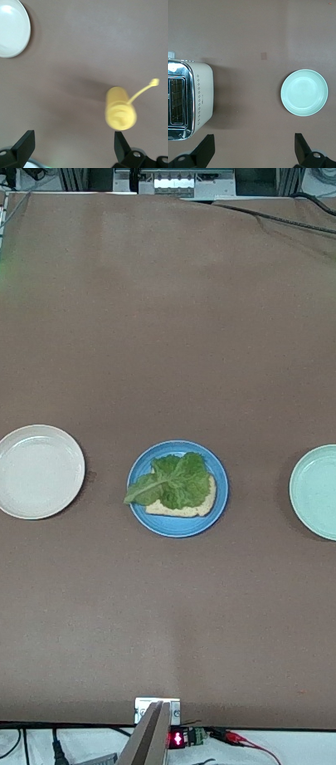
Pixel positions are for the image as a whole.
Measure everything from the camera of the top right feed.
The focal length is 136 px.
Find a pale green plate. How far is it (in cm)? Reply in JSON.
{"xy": [304, 92], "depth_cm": 58.2}
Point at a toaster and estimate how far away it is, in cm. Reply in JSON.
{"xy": [202, 94], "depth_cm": 45.8}
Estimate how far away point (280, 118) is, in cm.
60.2
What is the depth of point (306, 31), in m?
0.560
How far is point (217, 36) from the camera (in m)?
0.555
